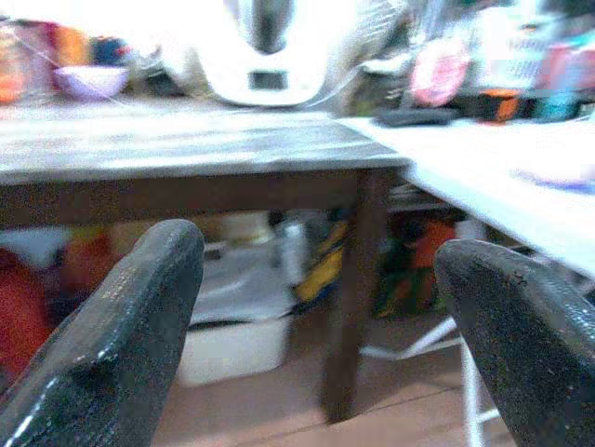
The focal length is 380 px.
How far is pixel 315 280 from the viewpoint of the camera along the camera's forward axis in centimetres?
113.1

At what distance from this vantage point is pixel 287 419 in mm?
940

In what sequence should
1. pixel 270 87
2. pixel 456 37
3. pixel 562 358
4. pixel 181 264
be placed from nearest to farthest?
pixel 562 358 → pixel 181 264 → pixel 270 87 → pixel 456 37

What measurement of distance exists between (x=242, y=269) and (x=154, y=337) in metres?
0.986

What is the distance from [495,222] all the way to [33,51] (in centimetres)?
87.4

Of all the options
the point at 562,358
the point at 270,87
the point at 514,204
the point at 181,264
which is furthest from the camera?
the point at 270,87

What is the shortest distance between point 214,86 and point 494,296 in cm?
88.6

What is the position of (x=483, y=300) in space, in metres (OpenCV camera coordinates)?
(0.040, 0.017, 0.082)

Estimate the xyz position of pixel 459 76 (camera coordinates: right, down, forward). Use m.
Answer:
(0.394, -0.358, 0.929)

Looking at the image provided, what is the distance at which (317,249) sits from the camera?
113.6 cm

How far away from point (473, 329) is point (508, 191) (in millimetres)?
482

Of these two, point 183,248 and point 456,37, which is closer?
point 183,248

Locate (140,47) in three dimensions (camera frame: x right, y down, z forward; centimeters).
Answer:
(-41.1, -45.3, 97.6)

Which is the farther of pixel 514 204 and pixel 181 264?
pixel 514 204

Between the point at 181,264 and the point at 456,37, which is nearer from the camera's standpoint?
the point at 181,264

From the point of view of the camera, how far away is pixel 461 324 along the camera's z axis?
9.2 centimetres

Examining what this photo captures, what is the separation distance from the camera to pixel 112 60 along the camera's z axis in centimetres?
94.2

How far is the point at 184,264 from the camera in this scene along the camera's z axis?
86 millimetres

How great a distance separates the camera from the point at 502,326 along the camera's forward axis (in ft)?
0.250

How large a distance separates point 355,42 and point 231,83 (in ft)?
1.576

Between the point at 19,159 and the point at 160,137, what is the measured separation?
0.634 feet

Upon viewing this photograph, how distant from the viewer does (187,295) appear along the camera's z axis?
0.294ft

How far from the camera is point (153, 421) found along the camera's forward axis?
76 millimetres
